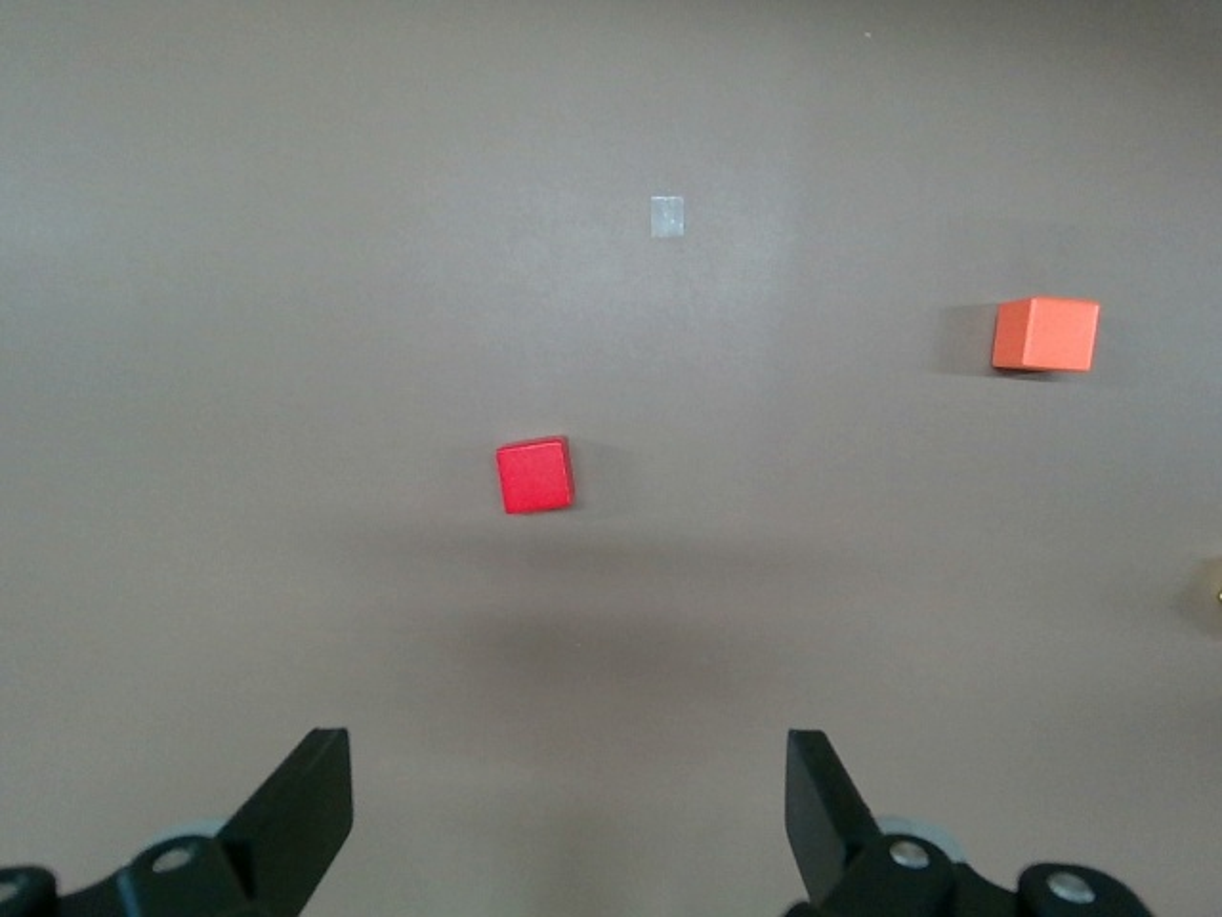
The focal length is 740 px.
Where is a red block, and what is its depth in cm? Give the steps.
Location: (537, 472)
Edge pixels: (500, 481), (570, 470)
Apparent size = √((570 − 500)² + (481 − 470)²) = 71 px
Real size ≈ 5.2 cm
Depth = focal length × real size / apparent size = 740 × 5.2 / 71 = 54.2 cm
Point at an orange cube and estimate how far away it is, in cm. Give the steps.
Location: (1045, 333)
Edge pixels: (1042, 369), (1049, 297)
Apparent size = √((1049 − 1042)² + (369 − 297)²) = 72 px
Real size ≈ 5.1 cm
Depth = focal length × real size / apparent size = 740 × 5.1 / 72 = 52.4 cm
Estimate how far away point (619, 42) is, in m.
0.544
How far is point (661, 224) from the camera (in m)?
0.561
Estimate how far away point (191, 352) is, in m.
0.578
